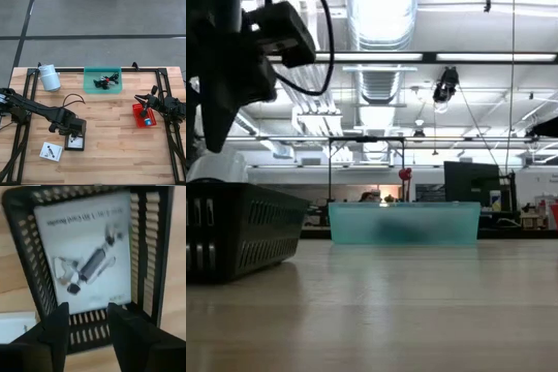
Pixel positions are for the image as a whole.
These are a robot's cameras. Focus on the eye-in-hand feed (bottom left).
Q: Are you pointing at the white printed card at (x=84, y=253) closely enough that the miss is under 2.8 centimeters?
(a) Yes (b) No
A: (a)
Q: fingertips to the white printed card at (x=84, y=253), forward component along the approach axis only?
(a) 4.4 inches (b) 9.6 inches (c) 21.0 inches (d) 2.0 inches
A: (a)
